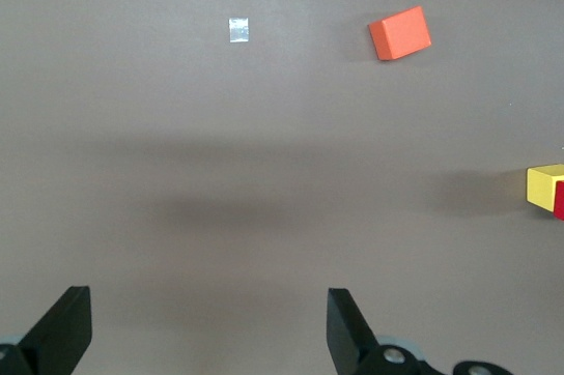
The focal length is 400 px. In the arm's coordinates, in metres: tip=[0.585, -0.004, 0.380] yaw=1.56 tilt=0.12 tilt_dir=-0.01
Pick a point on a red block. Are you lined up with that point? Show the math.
Red block: at (401, 34)
Where the gripper would land: (227, 132)
Error right in the picture ≈ 0.212 m
Error up in the picture ≈ 0.120 m
Picture right, in the arm's axes = (cos(yaw), sin(yaw)) = (cos(1.56), sin(1.56)) = (0.011, 1.000)
Picture up, in the arm's axes = (-sin(yaw), cos(yaw)) = (-1.000, 0.011)
Move = error right × picture right + error up × picture up = 0.212 × (0.011, 1.000) + 0.120 × (-1.000, 0.011) = (-0.118, 0.213) m
New position = tip + move = (0.585, -0.004) + (-0.118, 0.213) = (0.467, 0.209) m
Length of the move = √((-0.118)² + 0.213²) = 0.244 m
Lined up (within 0.02 m)? 0.244 ≥ 0.02, so no
